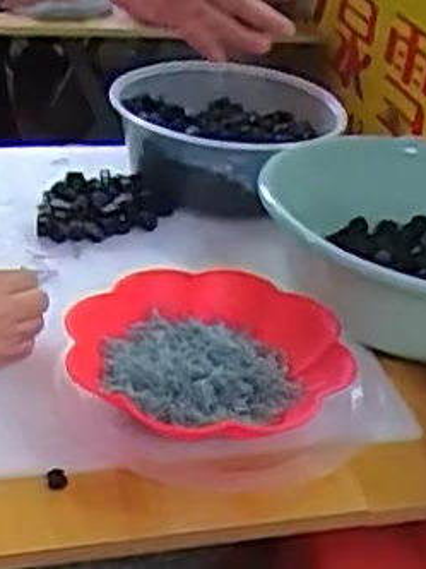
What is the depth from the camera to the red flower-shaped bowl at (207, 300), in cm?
73.4
